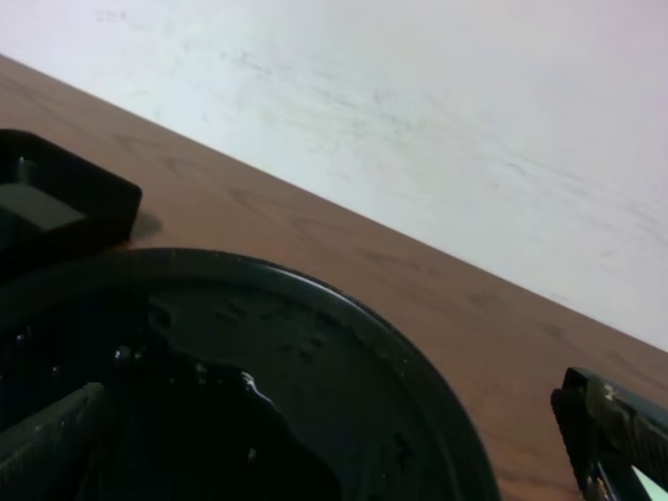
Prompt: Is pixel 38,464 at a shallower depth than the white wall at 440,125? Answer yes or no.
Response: Yes.

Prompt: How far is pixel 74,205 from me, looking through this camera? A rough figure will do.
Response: 44 cm.

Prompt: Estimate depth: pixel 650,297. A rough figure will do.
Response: 57 cm.

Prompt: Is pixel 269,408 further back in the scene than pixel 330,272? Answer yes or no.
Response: No.

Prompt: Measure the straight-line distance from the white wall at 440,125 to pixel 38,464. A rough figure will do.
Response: 57 cm.

